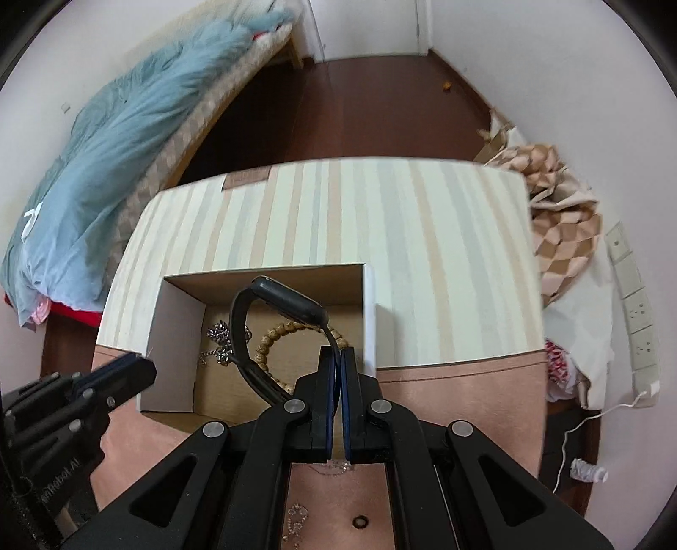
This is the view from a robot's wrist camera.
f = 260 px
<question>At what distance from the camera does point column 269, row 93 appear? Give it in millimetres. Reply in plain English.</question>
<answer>The z-distance from the camera to point column 269, row 93 is 1370mm.</answer>
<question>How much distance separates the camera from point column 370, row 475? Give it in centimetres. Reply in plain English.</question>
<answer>The z-distance from the camera to point column 370, row 475 is 16.8cm.</answer>
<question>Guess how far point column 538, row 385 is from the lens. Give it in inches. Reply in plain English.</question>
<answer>Relative to the camera, point column 538, row 385 sits at a depth of 6.6in.</answer>
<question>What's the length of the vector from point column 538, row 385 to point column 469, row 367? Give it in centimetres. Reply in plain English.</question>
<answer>The segment joining point column 538, row 385 and point column 469, row 367 has a length of 7.5cm.</answer>
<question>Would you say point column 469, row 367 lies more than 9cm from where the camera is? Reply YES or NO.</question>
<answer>YES</answer>
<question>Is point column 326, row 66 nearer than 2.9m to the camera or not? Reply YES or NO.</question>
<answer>YES</answer>
